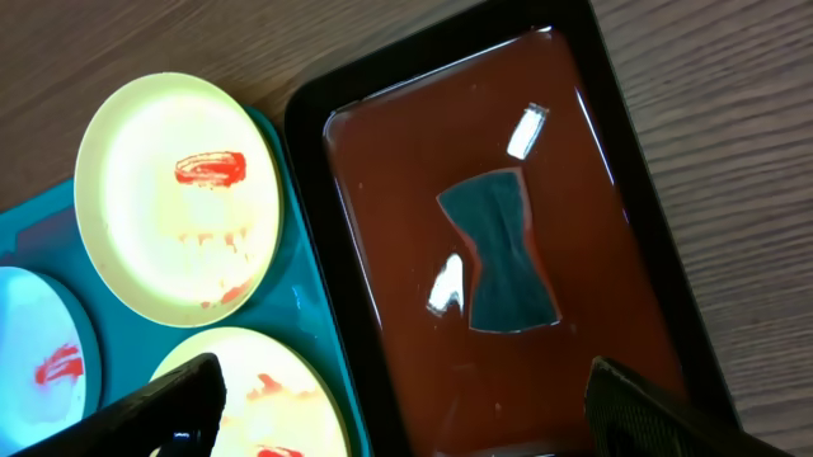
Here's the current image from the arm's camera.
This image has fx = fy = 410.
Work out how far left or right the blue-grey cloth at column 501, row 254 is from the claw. right by 5.5 cm
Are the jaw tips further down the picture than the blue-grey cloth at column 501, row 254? yep
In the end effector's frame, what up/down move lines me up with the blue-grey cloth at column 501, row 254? down by 4.0 cm
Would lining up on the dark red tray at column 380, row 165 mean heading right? nope
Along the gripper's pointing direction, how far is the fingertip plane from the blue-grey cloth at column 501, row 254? 13.4 cm
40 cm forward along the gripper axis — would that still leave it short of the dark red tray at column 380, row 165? nope
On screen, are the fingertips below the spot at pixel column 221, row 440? nope
